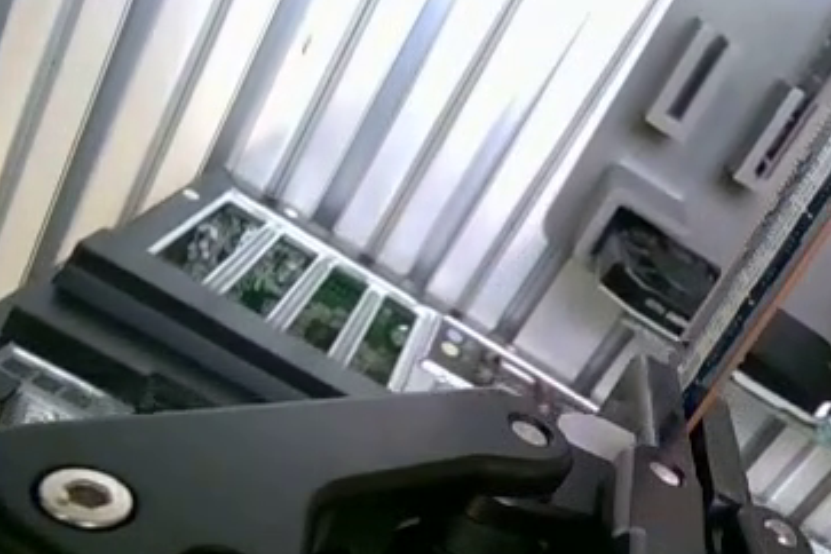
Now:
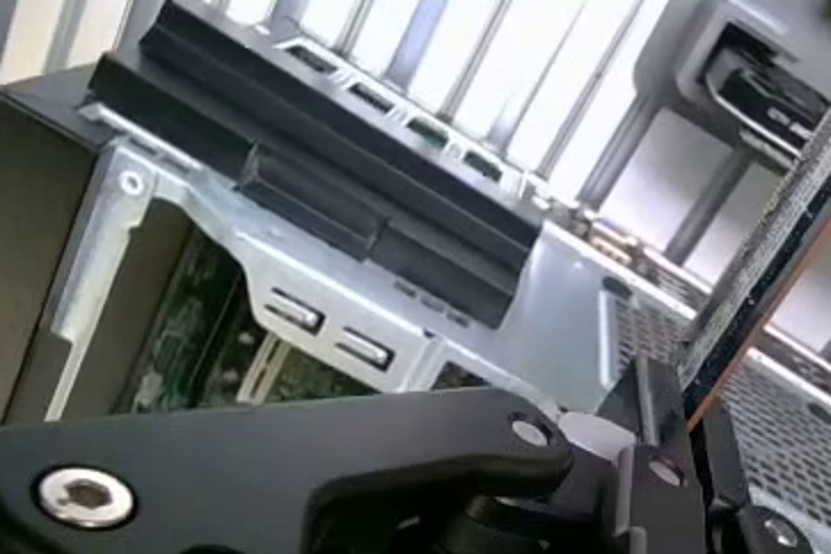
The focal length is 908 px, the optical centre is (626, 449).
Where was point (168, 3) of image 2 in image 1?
[80, 245]
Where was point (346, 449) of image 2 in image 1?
on the gripper
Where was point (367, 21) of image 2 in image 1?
[298, 167]
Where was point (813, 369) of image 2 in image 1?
hidden
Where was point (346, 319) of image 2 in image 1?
hidden
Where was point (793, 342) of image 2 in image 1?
hidden
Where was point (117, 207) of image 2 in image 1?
hidden
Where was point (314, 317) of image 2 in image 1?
hidden
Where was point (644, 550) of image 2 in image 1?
on the gripper
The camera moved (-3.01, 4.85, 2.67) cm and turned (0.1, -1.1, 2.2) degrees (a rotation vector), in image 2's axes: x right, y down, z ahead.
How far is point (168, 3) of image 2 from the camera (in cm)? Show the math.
Match in image 1: (80, 245)
Lens distortion: small
Corrected for the turn = (80, 245) rotated by (-0.1, 1.1, -2.2) degrees = (96, 269)
Parallax in y = 269 - 3 = 266 px
Pixels from centre = 269 - 449 = -180 px
Depth = (focal length * move down - pixels from centre * move ahead) / parallax = (908 * 4.85 - (-180) * 2.67) / 266 = (4403.8 - (-480.6)) / 266 = 4884.4 / 266 = 18.4 cm
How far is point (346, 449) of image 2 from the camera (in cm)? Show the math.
Match in image 1: it moves with the camera, so can't triangulate
Estimated depth ~ 8.8 cm
